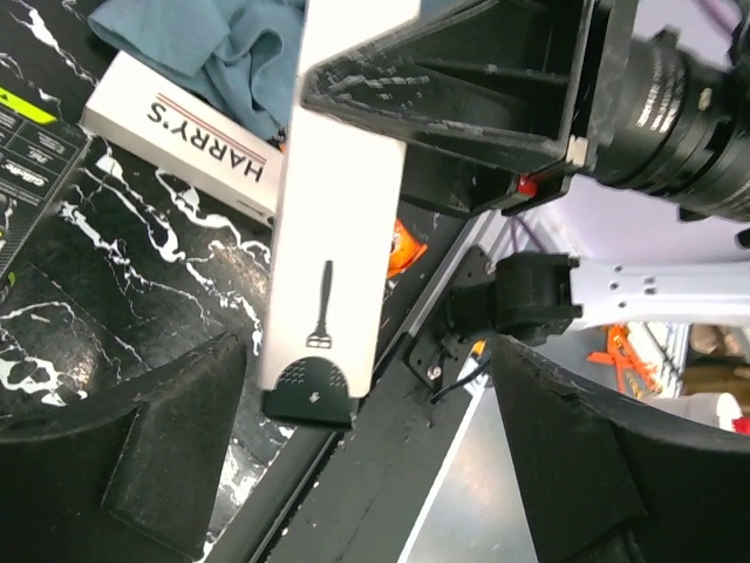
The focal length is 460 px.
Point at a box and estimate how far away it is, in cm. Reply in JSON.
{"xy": [136, 108], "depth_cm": 33.4}
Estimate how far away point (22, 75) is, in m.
0.325
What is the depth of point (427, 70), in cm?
14.7
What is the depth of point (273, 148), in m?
0.402
